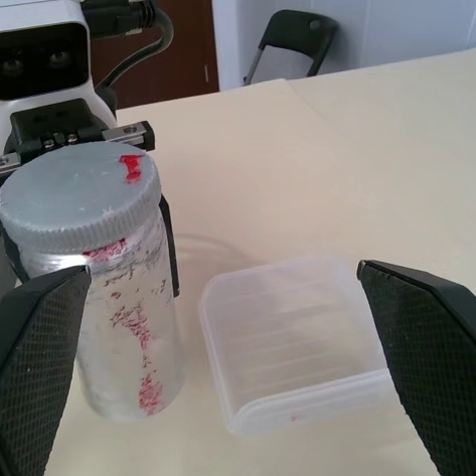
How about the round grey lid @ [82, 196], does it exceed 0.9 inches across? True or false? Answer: true
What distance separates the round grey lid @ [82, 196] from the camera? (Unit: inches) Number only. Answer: 4.6
